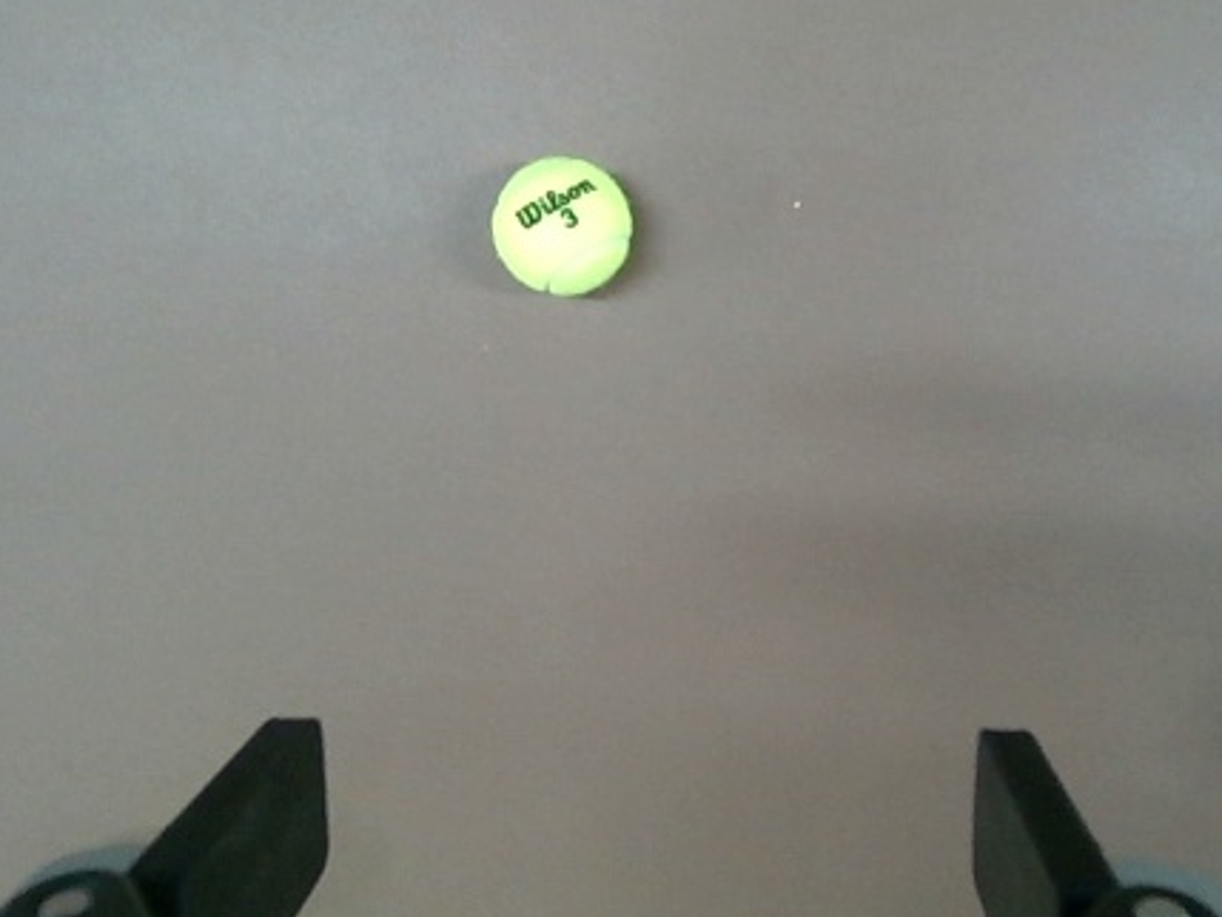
1. Check whether the width of the tennis ball is under 0.15 m. Write 1 for yes and 0 for no.
1
2. Tell me the distance between the camera and the tennis ball. Answer in m. Roughly is fine. Number only.
0.53
